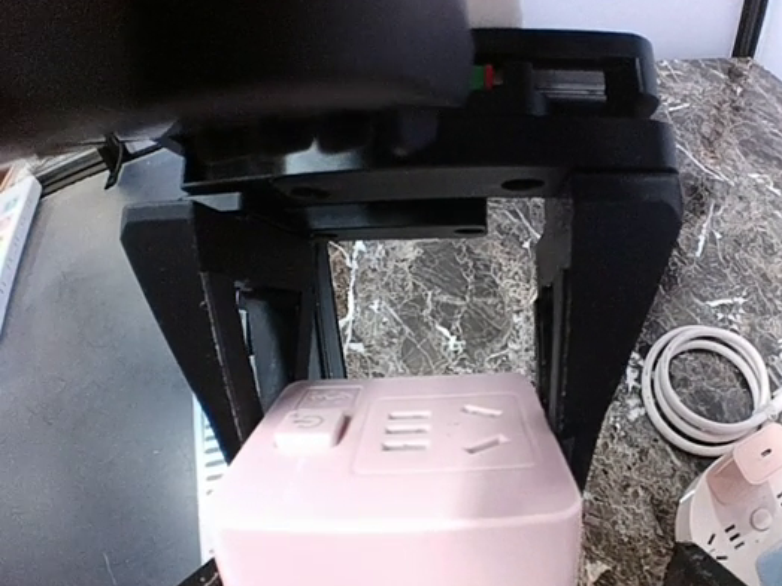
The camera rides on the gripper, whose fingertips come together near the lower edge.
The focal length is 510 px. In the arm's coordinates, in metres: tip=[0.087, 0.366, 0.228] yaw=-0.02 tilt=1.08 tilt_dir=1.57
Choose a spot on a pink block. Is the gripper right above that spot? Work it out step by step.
Pink block: pixel (396, 533)
Going straight down, the gripper lands at: (465, 574)
Offset right in the picture ≈ -0.008 m
Offset up in the picture ≈ 0.002 m
Picture right, in the arm's axes = (cos(yaw), sin(yaw)) = (cos(-0.02), sin(-0.02)) = (1.000, -0.020)
Picture up, in the arm's axes = (-sin(yaw), cos(yaw)) = (0.020, 1.000)
Move = offset right × picture right + offset up × picture up = -0.008 × (1.000, -0.020) + 0.002 × (0.020, 1.000) = (-0.008, 0.002) m
Target = tip + move = (0.087, 0.366) + (-0.008, 0.002) = (0.079, 0.368) m
Length of the move = √((-0.008)² + 0.002²) = 0.008 m
Lined up (within 0.02 m)? 0.008 < 0.02, so yes
